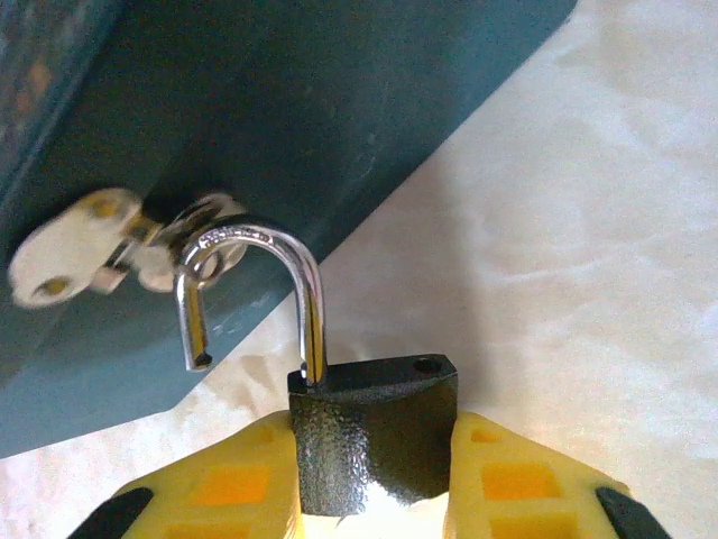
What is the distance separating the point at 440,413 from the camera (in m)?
0.08

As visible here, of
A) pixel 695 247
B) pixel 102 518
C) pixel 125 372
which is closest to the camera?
pixel 102 518

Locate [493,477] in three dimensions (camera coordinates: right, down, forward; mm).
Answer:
(21, 32, 69)

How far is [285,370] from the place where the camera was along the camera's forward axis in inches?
4.78

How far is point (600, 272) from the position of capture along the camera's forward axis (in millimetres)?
86

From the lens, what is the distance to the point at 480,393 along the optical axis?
0.315 feet

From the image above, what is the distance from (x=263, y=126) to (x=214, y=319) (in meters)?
0.06

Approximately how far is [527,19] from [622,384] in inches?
2.79

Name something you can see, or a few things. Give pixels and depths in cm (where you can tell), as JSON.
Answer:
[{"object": "shackle", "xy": [269, 258]}, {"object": "padlock", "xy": [374, 432], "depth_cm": 7.9}]

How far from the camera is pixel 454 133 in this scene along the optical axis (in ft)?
0.33

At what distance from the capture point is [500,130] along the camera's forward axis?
0.10m

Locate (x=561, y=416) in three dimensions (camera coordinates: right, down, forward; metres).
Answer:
(0.041, 0.028, 0.088)

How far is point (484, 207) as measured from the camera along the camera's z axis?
97 millimetres

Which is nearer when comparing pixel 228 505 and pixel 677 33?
pixel 228 505

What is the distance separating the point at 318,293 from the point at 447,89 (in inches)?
1.79

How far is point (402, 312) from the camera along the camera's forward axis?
0.10 m

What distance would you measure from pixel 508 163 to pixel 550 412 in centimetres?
5.3

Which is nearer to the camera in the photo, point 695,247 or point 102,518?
point 102,518
